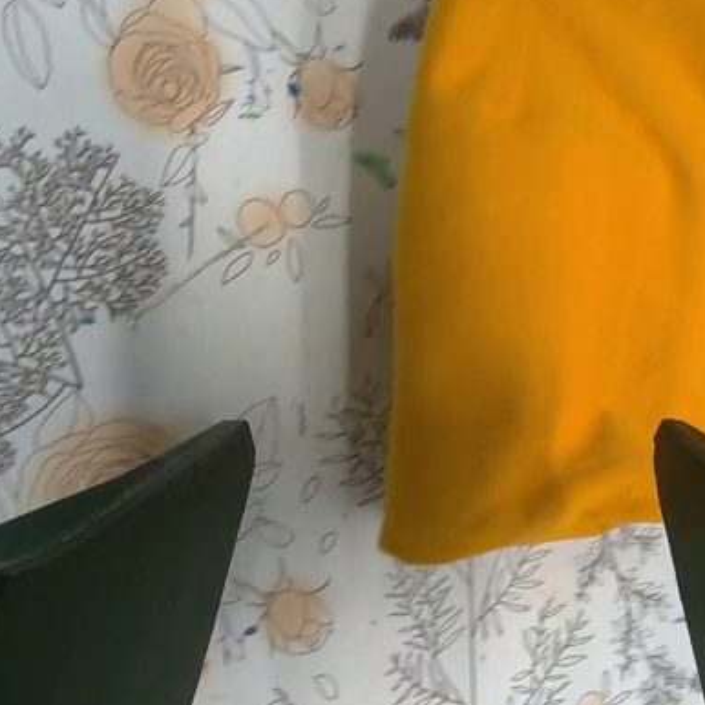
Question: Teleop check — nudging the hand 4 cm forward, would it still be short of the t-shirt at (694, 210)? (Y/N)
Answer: Y

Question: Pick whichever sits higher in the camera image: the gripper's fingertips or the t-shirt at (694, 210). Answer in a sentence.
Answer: The t-shirt at (694, 210) is higher in the camera image.

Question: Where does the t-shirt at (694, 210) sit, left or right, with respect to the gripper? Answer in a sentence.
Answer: Horizontally, the t-shirt at (694, 210) is offset from the gripper to the right.

